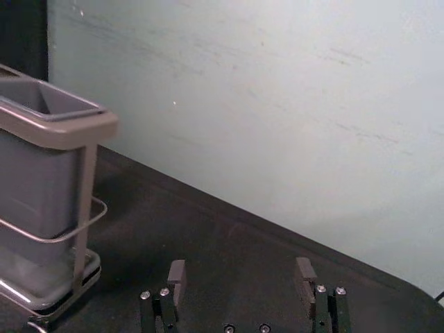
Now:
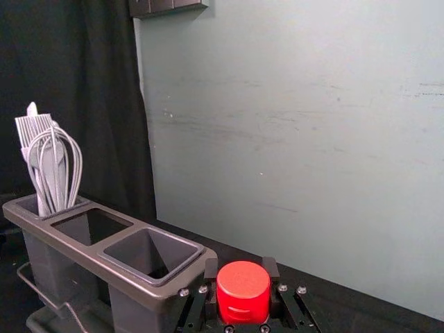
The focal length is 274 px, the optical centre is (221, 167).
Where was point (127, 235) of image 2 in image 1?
[10, 79]
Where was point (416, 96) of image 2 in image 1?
[324, 58]
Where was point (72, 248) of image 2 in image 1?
out of view
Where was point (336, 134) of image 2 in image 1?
[252, 77]
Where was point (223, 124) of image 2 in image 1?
[143, 40]
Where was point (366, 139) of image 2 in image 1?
[276, 89]
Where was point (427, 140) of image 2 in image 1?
[322, 100]
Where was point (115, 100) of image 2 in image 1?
out of view
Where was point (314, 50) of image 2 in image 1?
out of view
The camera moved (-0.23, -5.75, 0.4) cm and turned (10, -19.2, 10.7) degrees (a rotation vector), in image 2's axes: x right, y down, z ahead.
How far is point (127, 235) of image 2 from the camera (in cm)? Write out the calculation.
Same point in image 1: (10, 79)
Lens distortion: small
Corrected for the turn = (10, 79) rotated by (-10, 19.2, -10.7) degrees = (127, 165)
Parallax in y = 165 - 235 = -70 px
Pixels from centre = 165 - 167 = -2 px
Depth = (focal length * move down - pixels from centre * move ahead) / parallax = (274 * (-5.75) - (-2) * 0.4) / (-70) = (-1575.5 - (-0.8)) / (-70) = -1574.7 / (-70) = 22.5 cm
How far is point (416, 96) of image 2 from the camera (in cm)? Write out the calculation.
Same point in image 1: (324, 58)
Lens distortion: small
Corrected for the turn = (324, 58) rotated by (-10, 19.2, -10.7) degrees = (414, 67)
Parallax in y = 67 - 96 = -29 px
Pixels from centre = 67 - 167 = -100 px
Depth = (focal length * move down - pixels from centre * move ahead) / parallax = (274 * (-5.75) - (-100) * 0.4) / (-29) = (-1575.5 - (-40)) / (-29) = -1535.5 / (-29) = 52.9 cm
